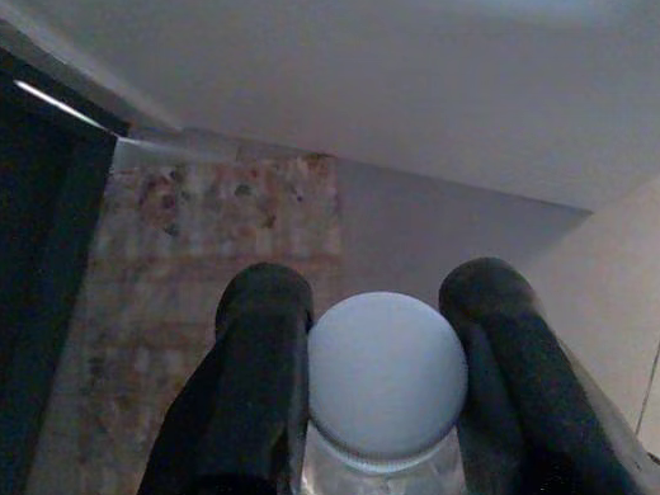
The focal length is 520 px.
nearer item, pixel (383, 317) vs pixel (269, 192): pixel (383, 317)
nearer item, pixel (627, 336) vs pixel (383, 372): pixel (383, 372)
nearer item, pixel (282, 17) vs pixel (649, 203): pixel (282, 17)
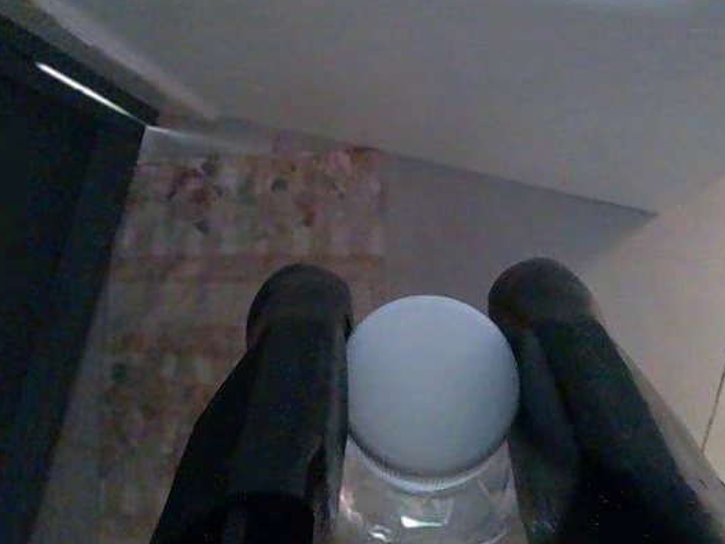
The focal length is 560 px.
nearer item, the rounded pale-blue cap at (430, 386) vs the speckled reddish stone-pattern floor strip at (235, 272): the rounded pale-blue cap
nearer item, pixel (444, 69) vs pixel (610, 213): pixel (444, 69)
nearer item, pixel (223, 122) vs pixel (500, 381): pixel (500, 381)
